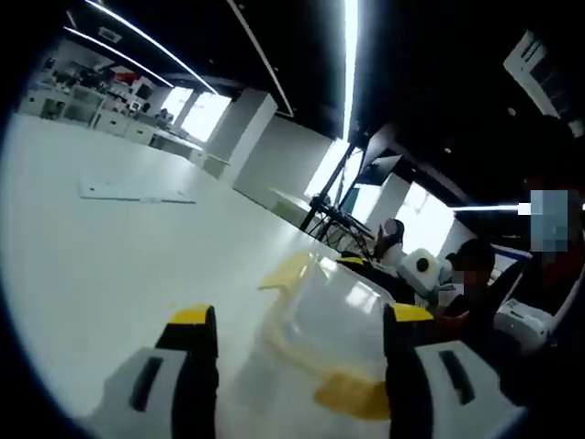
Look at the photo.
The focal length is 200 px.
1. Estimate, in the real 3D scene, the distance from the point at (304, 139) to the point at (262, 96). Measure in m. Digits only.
1.68
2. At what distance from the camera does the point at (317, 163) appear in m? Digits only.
4.70
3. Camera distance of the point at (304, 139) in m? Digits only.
4.79
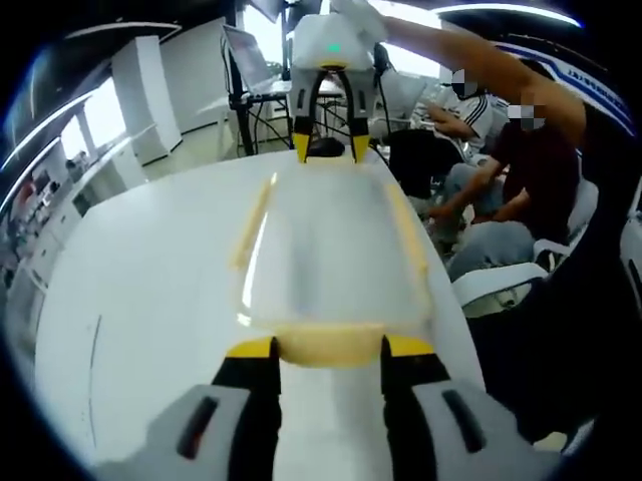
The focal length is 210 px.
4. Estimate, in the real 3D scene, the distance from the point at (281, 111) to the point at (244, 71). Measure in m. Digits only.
3.07
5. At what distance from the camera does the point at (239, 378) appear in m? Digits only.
0.07
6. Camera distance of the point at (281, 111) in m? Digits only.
2.93
